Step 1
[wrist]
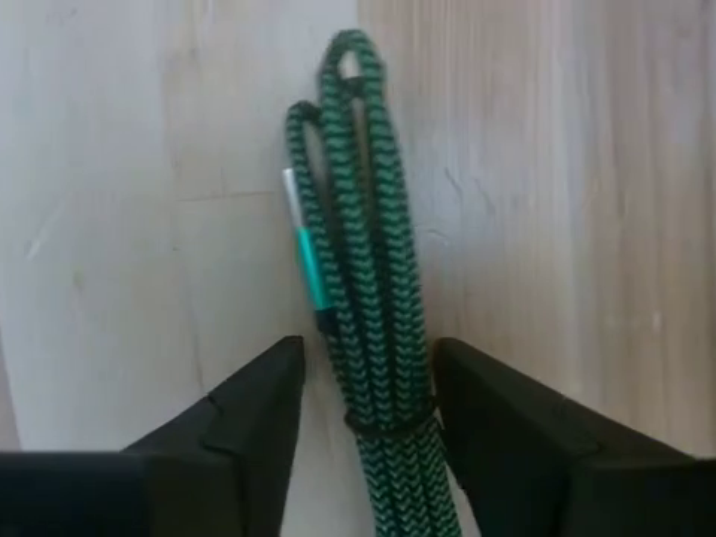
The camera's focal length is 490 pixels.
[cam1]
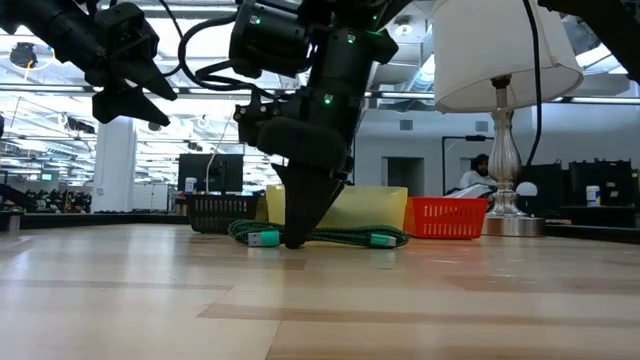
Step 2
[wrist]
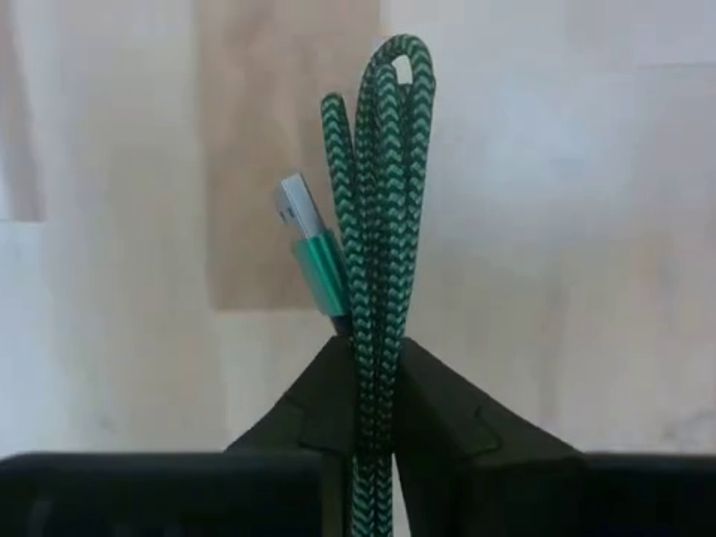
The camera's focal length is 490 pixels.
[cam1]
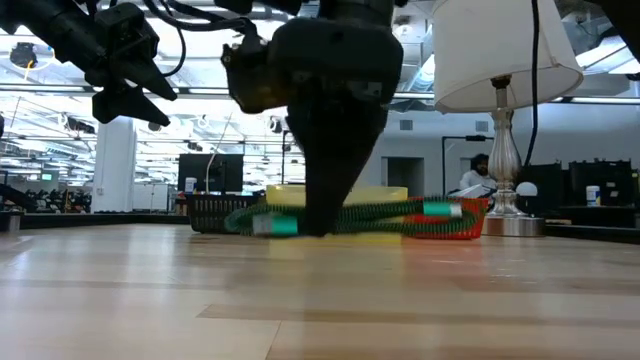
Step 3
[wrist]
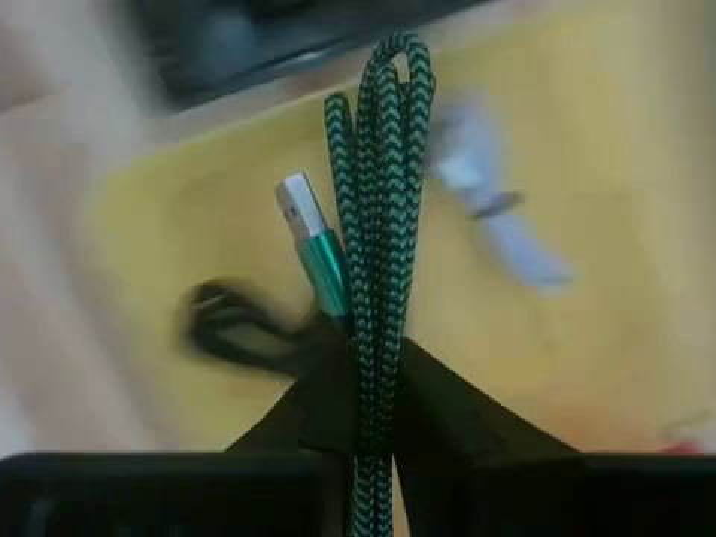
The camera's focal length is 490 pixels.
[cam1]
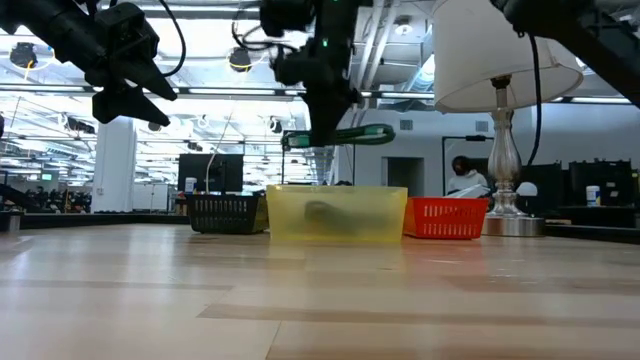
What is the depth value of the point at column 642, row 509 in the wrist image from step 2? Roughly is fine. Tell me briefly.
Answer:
Roughly 4cm.
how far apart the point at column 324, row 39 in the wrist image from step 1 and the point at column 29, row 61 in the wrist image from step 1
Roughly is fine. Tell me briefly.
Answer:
Close to 6cm.
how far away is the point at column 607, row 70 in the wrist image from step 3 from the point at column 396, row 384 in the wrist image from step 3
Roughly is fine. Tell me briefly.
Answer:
Close to 24cm.
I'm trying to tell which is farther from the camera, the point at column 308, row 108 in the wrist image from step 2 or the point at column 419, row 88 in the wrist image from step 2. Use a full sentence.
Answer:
The farther one is the point at column 308, row 108 in the wrist image from step 2.
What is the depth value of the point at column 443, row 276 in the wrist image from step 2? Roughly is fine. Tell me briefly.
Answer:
Its depth is about 13cm.
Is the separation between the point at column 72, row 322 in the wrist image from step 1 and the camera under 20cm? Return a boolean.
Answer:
true
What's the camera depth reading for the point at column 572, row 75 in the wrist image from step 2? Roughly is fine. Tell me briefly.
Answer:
Roughly 12cm.
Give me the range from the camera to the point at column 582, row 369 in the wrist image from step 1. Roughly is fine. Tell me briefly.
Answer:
It's roughly 11cm from the lens.
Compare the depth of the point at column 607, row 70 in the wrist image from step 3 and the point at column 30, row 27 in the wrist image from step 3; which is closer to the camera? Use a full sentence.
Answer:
I'd say the point at column 30, row 27 in the wrist image from step 3.
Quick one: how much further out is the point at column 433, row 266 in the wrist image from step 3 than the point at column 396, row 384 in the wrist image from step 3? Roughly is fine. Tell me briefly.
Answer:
Something like 16cm.
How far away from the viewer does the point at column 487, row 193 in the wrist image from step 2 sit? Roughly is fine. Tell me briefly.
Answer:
Roughly 12cm from the viewpoint.
